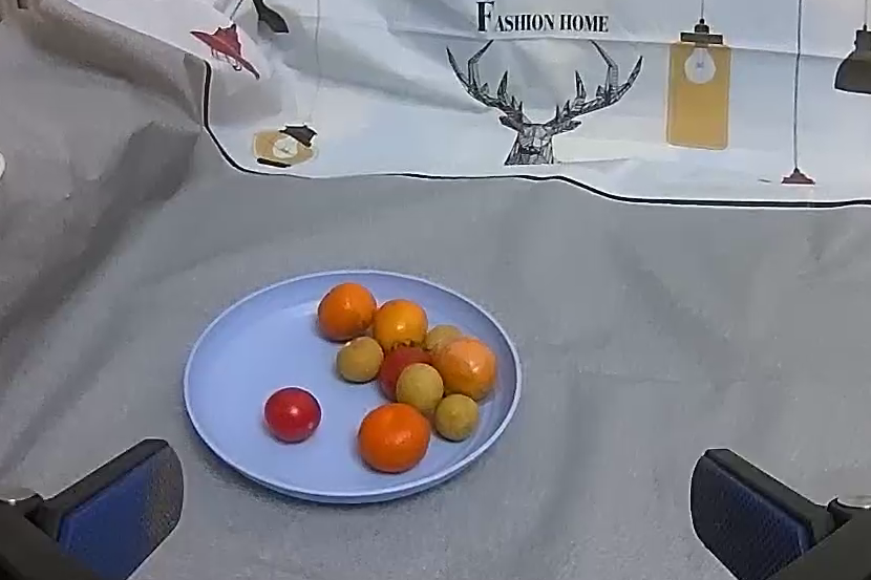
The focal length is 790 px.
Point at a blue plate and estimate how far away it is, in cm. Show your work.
Location: (261, 346)
Edge pixels: (184, 387), (519, 387)
Span in pixels = 519 - 184 = 335 px
Real span ≈ 19.4 cm
Distance from the camera = focal length · real span / span in pixels = 790 · 19.4 / 335 = 45.7 cm
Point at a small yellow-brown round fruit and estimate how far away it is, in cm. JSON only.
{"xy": [360, 360], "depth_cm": 46.4}
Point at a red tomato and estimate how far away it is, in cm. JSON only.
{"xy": [290, 412], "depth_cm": 42.2}
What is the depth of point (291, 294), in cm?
51.5
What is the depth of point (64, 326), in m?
0.50
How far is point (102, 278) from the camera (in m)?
0.54
